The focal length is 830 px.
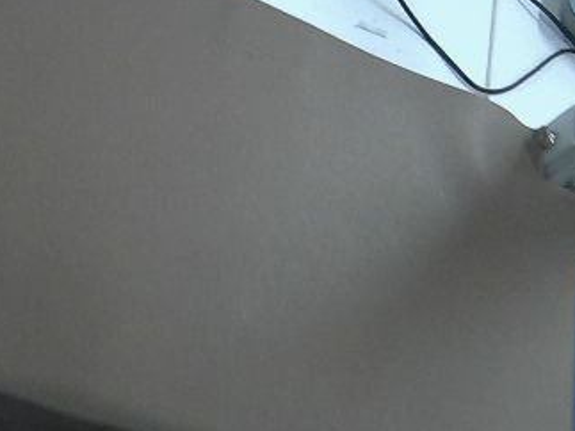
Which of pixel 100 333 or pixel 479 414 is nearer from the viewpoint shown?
pixel 100 333

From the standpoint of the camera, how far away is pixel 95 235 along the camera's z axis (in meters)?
0.312

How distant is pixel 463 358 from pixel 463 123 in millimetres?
129

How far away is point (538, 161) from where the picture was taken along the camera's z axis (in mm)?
459

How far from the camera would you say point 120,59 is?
351 millimetres

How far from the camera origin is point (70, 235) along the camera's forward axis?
0.307 meters

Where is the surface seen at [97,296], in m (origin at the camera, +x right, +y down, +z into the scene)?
(-0.071, 0.030, 0.302)

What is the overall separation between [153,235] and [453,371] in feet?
0.483

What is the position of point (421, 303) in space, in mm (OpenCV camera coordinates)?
(60, 40, 378)

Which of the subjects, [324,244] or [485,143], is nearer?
[324,244]

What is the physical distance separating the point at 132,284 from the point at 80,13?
12.3cm

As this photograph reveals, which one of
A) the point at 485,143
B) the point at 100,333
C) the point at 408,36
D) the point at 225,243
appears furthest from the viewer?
the point at 408,36

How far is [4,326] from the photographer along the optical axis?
11.03 inches

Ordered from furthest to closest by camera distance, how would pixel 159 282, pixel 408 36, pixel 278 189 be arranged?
1. pixel 408 36
2. pixel 278 189
3. pixel 159 282

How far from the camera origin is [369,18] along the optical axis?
603 mm

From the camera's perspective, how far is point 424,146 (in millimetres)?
421

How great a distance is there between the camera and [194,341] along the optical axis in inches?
12.35

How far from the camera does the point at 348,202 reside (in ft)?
1.251

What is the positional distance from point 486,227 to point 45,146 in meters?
0.220

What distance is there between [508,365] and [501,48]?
0.338 metres

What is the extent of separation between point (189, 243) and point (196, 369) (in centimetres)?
5.2

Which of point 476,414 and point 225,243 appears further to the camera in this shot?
point 476,414

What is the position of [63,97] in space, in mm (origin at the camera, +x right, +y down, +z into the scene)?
(-91, -48, 330)
